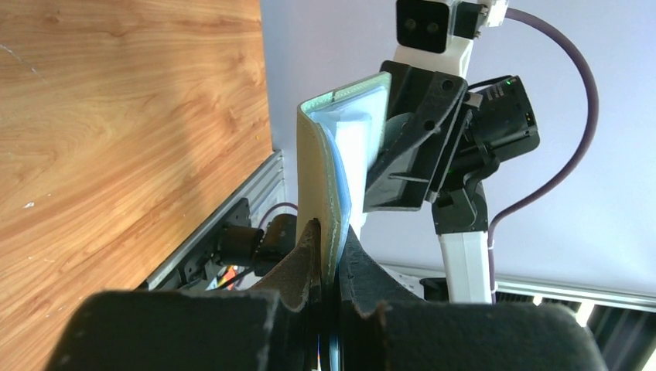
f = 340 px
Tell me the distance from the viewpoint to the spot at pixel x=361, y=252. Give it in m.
0.105 m
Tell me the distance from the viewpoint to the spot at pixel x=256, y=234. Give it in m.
0.512 m
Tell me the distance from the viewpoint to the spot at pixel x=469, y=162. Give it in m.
0.337 m
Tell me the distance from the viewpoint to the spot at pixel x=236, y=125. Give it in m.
0.553 m
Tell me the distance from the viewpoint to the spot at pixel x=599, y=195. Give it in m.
0.683 m
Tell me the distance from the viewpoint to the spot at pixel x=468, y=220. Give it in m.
0.359 m
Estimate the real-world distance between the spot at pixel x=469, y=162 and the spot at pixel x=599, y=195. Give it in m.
0.539 m
